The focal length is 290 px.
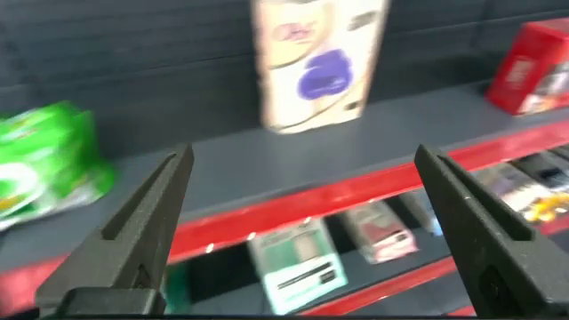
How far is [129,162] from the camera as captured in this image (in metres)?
0.401

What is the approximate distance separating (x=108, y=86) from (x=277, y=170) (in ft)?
1.163

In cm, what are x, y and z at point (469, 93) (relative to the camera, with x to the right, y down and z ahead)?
(32.3, -12.5, 50.4)

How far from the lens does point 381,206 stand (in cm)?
79.4

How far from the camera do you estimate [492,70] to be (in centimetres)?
57.0

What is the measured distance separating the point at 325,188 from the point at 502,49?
62.0cm

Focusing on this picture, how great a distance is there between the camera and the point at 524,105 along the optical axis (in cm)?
44.3

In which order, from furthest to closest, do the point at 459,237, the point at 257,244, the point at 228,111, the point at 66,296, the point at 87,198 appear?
1. the point at 257,244
2. the point at 228,111
3. the point at 87,198
4. the point at 459,237
5. the point at 66,296

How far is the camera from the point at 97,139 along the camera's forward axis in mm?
448

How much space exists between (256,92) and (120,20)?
0.778ft

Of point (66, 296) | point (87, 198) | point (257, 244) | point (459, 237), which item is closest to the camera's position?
point (66, 296)

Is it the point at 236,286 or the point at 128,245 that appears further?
the point at 236,286

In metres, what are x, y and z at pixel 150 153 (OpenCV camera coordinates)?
(-0.186, -0.018, 0.413)

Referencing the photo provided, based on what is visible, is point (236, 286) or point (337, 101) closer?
point (337, 101)

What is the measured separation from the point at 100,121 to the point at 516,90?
0.664 m

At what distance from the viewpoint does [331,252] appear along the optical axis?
67.8cm

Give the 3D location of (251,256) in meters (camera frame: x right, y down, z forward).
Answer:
(-0.078, 0.223, 0.728)

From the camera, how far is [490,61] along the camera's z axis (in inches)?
23.85

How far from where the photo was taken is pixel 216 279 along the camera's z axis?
69.7 centimetres

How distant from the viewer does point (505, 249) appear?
7.8 centimetres

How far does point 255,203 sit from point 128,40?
35.3cm

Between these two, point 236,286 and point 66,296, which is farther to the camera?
point 236,286
